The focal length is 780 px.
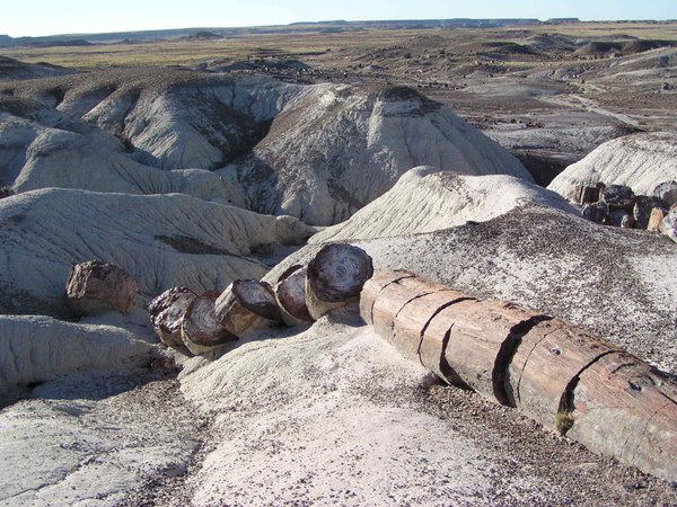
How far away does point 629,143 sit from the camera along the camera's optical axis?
104ft

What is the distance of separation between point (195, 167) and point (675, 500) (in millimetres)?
35761

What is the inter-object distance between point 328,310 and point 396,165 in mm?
23953

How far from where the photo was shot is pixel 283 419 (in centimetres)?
1176

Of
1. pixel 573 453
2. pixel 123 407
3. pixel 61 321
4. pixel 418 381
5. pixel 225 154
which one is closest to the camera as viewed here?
pixel 573 453

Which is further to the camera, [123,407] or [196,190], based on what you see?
[196,190]

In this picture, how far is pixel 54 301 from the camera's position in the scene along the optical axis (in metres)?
20.4

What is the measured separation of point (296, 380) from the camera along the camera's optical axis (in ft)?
43.5

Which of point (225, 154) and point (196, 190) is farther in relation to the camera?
point (225, 154)

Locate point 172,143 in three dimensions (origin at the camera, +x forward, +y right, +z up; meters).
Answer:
(42.34, -9.03, 5.97)

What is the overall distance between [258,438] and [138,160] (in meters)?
33.1

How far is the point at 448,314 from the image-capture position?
1186 centimetres

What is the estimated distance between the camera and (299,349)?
1415 cm

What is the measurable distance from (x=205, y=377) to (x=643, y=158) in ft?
71.1

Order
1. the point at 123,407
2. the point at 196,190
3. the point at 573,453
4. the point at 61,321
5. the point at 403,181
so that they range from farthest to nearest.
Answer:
the point at 196,190 > the point at 403,181 > the point at 61,321 > the point at 123,407 > the point at 573,453

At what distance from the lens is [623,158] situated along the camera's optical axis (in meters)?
31.0

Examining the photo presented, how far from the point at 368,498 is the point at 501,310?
12.3 ft

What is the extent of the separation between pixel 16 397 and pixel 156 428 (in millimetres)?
4659

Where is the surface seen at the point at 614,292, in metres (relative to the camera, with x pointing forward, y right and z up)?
(14.16, 5.01, -0.71)

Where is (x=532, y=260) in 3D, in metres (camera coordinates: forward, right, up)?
(16.12, 4.00, -0.15)

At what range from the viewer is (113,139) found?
3962 centimetres

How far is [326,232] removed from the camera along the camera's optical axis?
28297 millimetres

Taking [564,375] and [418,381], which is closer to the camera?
[564,375]
